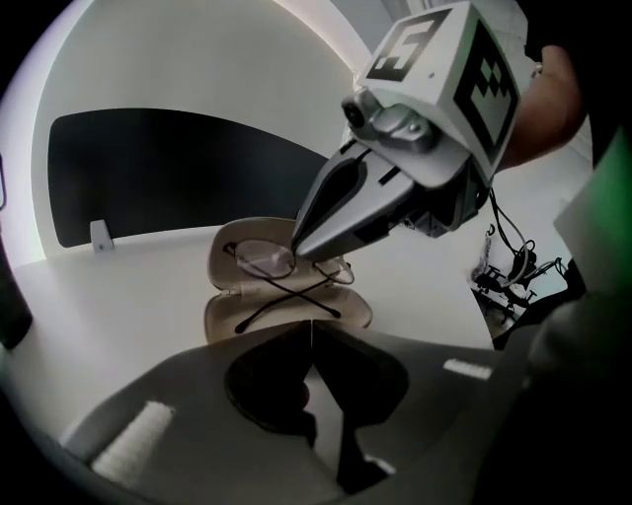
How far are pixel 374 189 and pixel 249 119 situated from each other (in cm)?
59.0

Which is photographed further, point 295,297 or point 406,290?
point 406,290

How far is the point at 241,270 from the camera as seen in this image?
0.496ft

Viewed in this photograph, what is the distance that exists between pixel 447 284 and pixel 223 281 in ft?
1.65

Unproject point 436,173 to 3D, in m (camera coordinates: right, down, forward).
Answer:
(0.057, -0.036, 0.052)

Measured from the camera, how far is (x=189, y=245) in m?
0.25

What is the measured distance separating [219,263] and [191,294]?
73mm

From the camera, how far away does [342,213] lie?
87 millimetres

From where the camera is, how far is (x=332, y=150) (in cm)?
77.3

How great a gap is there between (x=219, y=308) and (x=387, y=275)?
0.31 meters

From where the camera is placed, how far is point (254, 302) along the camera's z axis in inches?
5.87

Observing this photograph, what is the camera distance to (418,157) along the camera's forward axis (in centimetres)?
6.0

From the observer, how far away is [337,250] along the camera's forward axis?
0.10 metres

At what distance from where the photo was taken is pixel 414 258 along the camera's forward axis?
45.1 cm

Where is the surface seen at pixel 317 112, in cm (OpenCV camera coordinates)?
(1.9, -67.9, 58.0)

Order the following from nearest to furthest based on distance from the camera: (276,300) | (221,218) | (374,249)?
(276,300), (221,218), (374,249)

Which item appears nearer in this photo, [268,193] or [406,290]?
[406,290]

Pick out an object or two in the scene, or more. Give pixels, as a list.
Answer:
- glasses [265, 259]
